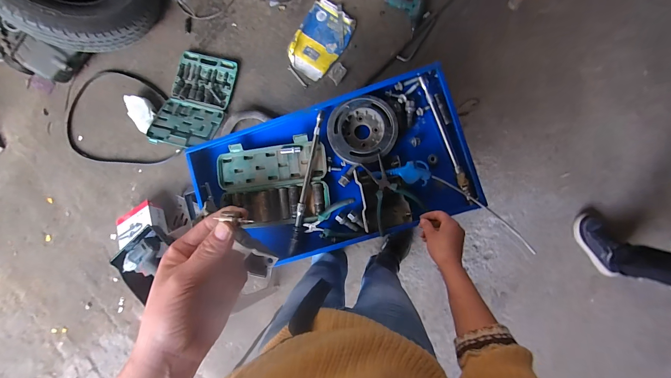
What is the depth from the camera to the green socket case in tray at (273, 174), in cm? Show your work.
Edge pixels: (217, 172), (327, 172)
True size parallel to the image plane ≈ 28.0 cm
Size in the image = 327 - 217 = 110 px
Focal length ≈ 280 px
Depth = focal length · true size / size in the image = 280 · 28.0 / 110 = 71.3 cm
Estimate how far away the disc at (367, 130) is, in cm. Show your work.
Edge pixels: (326, 130), (398, 130)
True size parallel to the image plane ≈ 17.4 cm
Size in the image = 398 - 326 = 72 px
Depth = focal length · true size / size in the image = 280 · 17.4 / 72 = 67.7 cm
